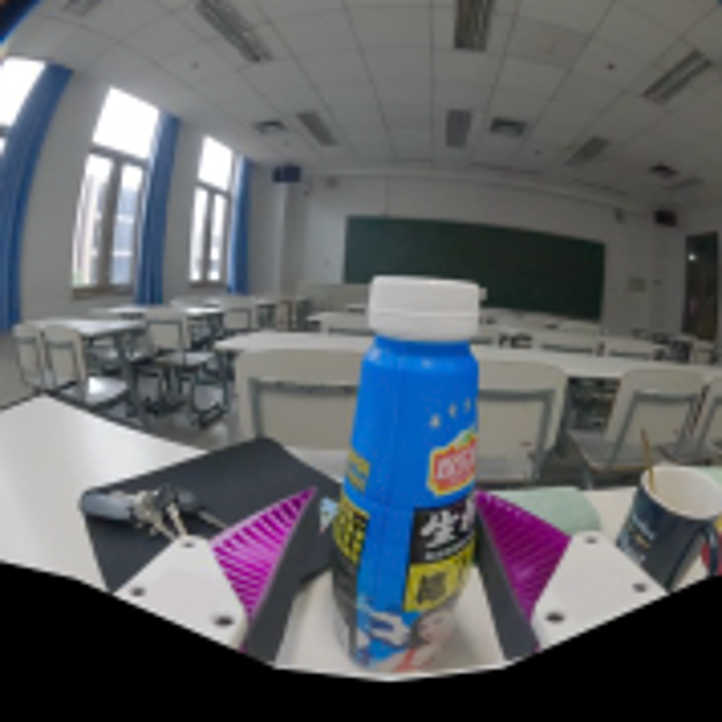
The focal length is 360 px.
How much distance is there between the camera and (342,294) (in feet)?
14.375

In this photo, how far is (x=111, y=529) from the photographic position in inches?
8.94

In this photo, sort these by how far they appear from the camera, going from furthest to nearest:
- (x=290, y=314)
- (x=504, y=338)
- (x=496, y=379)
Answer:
1. (x=290, y=314)
2. (x=504, y=338)
3. (x=496, y=379)

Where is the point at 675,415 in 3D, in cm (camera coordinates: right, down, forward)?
(110.9, 20.0, 87.1)

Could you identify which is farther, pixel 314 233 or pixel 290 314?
pixel 314 233

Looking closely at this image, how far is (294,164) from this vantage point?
515.3 cm

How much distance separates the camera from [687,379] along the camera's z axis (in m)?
0.830

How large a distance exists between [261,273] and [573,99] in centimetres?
513.3

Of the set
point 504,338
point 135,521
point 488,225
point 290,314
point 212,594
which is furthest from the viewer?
point 488,225

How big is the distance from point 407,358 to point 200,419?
2.618m

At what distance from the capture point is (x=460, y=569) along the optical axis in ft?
0.405

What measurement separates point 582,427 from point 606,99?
3.182 m

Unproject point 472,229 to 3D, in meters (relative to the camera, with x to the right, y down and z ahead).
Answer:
(1.748, -2.111, 5.195)

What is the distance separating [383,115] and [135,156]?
290.5 cm

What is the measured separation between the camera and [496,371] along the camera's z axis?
895 millimetres

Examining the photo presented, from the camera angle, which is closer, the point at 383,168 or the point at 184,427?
the point at 184,427

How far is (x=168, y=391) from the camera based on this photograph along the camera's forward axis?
2.577 m

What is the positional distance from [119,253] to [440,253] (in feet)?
14.881

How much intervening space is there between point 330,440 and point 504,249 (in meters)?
5.252

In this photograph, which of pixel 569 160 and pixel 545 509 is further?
pixel 569 160

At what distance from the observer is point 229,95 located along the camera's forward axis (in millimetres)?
2738

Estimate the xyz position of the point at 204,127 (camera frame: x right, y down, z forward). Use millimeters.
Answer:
(-2075, -2954, 3462)

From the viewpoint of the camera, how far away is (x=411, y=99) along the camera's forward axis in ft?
9.723
